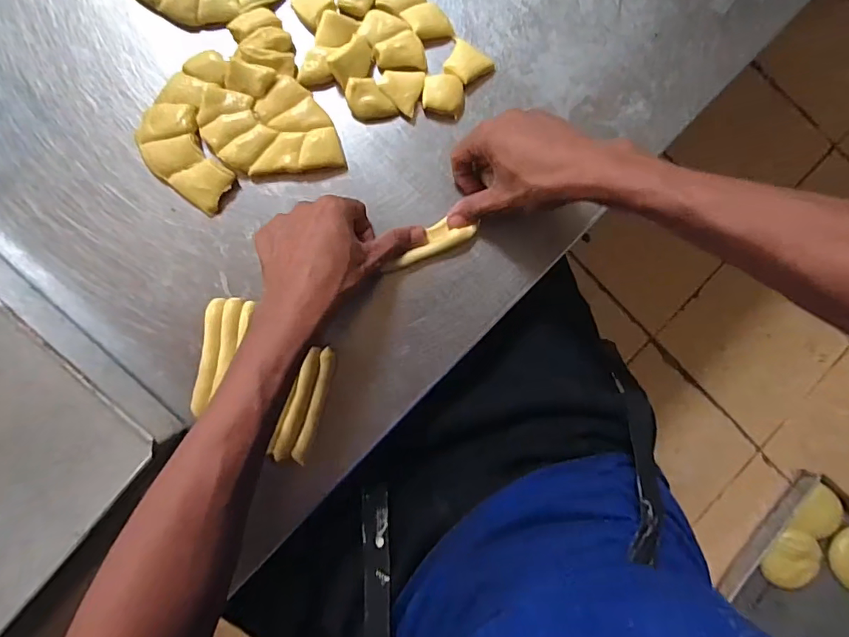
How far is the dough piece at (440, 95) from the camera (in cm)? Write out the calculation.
Endpoints: (442, 72), (442, 116)
Real size ≈ 4.2 cm
Size in the image = 116 - 72 = 44 px
Focal length ≈ 480 px
Distance = focal length · real size / size in the image = 480 · 4.2 / 44 = 45.8 cm
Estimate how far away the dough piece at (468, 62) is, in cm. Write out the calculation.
Endpoints: (453, 44), (494, 71)
Real size ≈ 4.7 cm
Size in the image = √((494 - 453)² + (71 - 44)²) = 49 px
Distance = focal length · real size / size in the image = 480 · 4.7 / 49 = 46.0 cm
